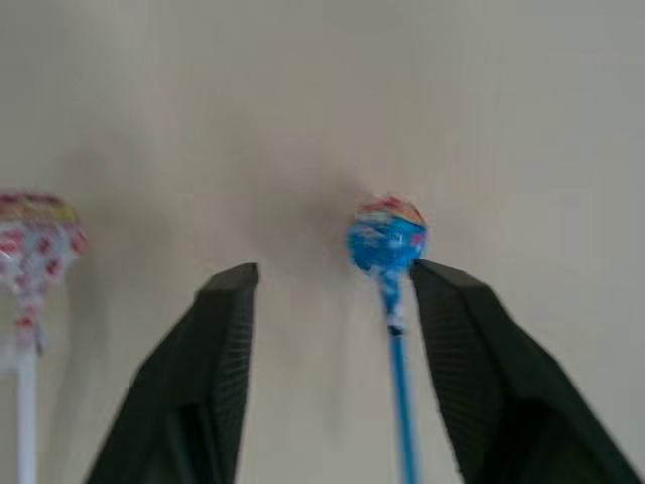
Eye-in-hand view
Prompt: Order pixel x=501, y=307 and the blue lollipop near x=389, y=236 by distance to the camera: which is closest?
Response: pixel x=501, y=307

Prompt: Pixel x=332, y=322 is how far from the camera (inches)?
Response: 5.3 inches

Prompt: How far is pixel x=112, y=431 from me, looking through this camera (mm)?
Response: 63 millimetres

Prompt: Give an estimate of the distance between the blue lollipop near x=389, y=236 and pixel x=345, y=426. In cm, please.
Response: 6.2 centimetres

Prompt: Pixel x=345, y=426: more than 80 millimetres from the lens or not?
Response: yes

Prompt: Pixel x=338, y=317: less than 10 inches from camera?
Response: yes

